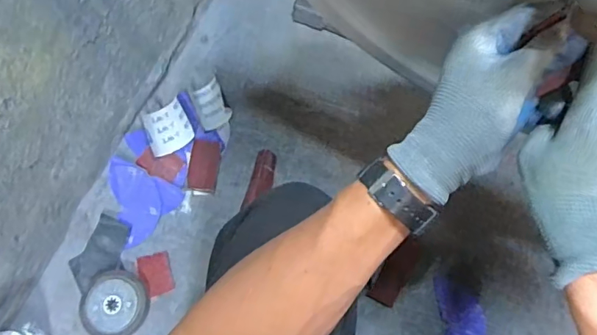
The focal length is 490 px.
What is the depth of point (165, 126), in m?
0.90
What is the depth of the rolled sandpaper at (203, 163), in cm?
92.0
